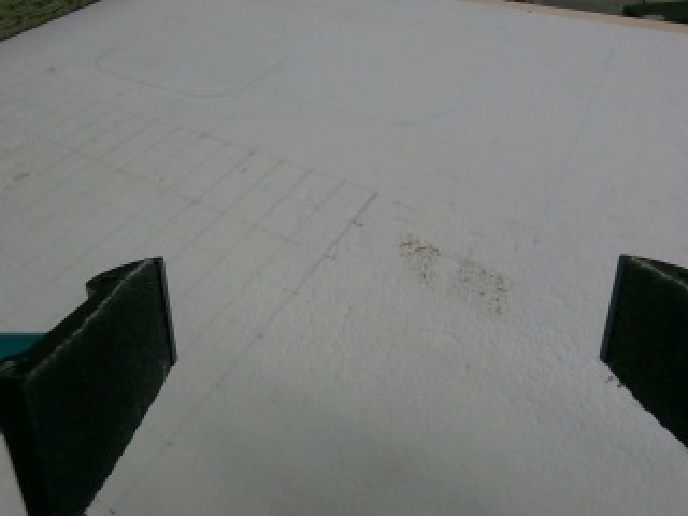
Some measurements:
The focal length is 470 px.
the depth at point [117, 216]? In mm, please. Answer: About 230 millimeters.
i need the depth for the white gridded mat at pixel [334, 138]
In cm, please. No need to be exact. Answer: About 27 centimeters.
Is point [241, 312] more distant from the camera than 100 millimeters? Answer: Yep.
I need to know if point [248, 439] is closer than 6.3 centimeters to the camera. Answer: Nope.
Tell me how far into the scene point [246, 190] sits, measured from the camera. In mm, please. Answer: About 238 millimeters.
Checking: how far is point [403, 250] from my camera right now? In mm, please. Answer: About 205 millimeters.
